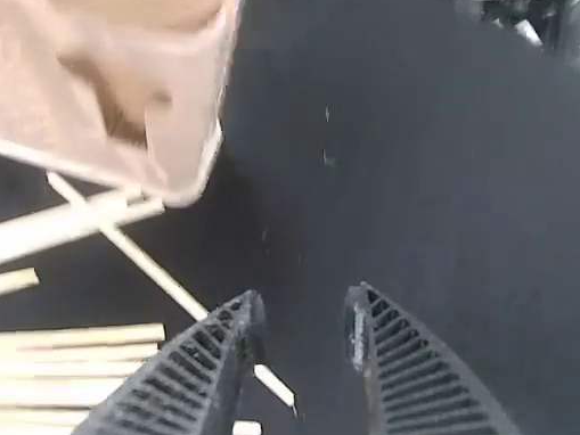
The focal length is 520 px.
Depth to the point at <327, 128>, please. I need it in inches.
14.0
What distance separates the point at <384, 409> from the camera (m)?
0.089
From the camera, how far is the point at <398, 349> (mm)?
105
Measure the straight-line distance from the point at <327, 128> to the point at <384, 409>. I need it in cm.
28.4
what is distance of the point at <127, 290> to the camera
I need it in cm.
29.7
